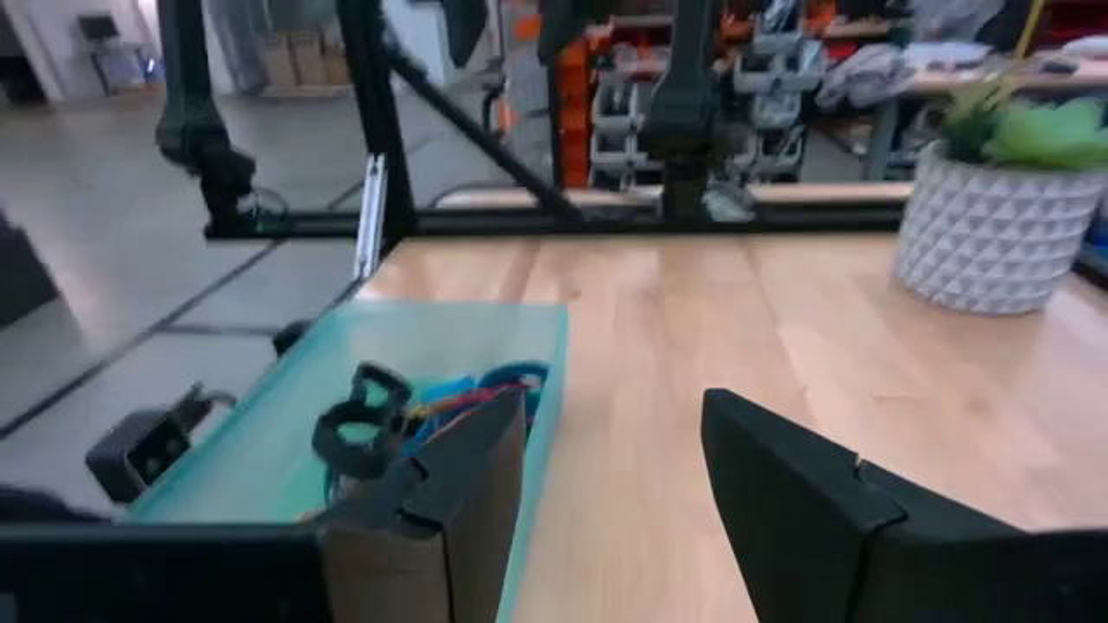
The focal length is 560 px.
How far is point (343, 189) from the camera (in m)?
3.229
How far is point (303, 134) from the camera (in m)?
4.483
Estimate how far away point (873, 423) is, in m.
0.379
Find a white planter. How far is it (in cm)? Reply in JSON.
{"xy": [994, 225], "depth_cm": 44.9}
